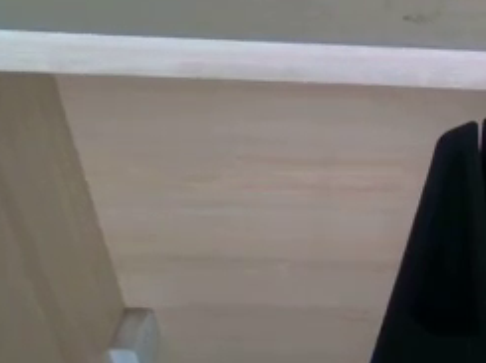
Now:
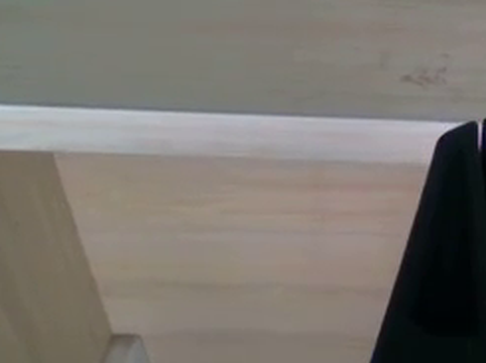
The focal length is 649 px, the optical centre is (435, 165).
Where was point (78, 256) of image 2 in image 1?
[94, 231]
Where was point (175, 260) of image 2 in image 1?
[186, 235]
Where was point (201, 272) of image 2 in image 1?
[210, 247]
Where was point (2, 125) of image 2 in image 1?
[70, 53]
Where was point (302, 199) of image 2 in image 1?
[307, 175]
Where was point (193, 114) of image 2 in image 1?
[228, 43]
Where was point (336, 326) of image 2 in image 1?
[340, 300]
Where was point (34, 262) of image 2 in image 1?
[54, 233]
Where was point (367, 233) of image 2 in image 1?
[370, 208]
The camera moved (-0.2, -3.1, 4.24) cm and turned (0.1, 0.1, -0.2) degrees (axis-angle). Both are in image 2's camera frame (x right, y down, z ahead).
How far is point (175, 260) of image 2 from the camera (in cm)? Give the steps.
Same point in image 1: (186, 235)
Lens distortion: small
Corrected for the turn = (186, 235) rotated by (-0.1, -0.1, 0.2) degrees = (184, 235)
Disparity in y = 235 − 260 = -25 px
Pixels from centre = 235 − 165 = 70 px
Depth = (focal length × move down − pixels from centre × move ahead) ÷ disparity = (649 × (-3.1) − 70 × 4.24) ÷ (-25) = (-2011.9 − 296.8) ÷ (-25) = -2308.7 ÷ (-25) = 92.3 cm
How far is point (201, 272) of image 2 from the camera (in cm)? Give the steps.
Same point in image 1: (210, 247)
Lens distortion: small
Corrected for the turn = (210, 247) rotated by (-0.1, -0.1, 0.2) degrees = (208, 247)
Disparity in y = 247 − 272 = -25 px
Pixels from centre = 247 − 165 = 82 px
Depth = (focal length × move down − pixels from centre × move ahead) ÷ disparity = (649 × (-3.1) − 82 × 4.24) ÷ (-25) = (-2011.9 − 347.68) ÷ (-25) = -2359.58 ÷ (-25) = 94.4 cm
